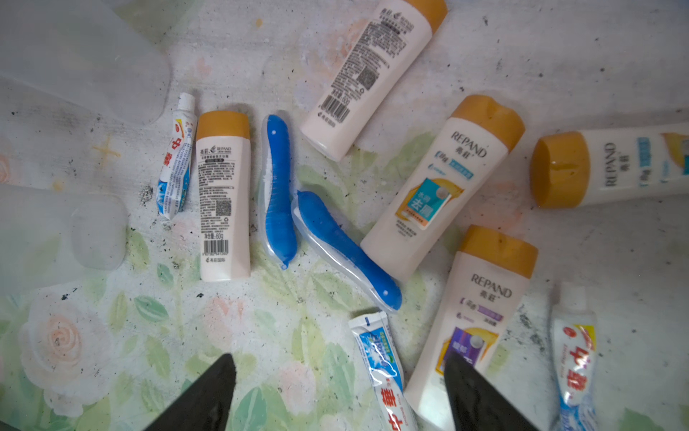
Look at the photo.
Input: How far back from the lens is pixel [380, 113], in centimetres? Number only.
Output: 18.0
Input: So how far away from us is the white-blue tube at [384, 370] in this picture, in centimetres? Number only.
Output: 17.1
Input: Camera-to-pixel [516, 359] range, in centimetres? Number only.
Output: 16.7
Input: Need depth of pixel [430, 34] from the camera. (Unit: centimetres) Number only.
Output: 15.9
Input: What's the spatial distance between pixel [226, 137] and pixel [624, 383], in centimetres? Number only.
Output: 31.1
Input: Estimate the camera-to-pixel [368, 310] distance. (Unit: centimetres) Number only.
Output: 18.4
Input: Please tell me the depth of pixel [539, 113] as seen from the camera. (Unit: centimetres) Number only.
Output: 16.3
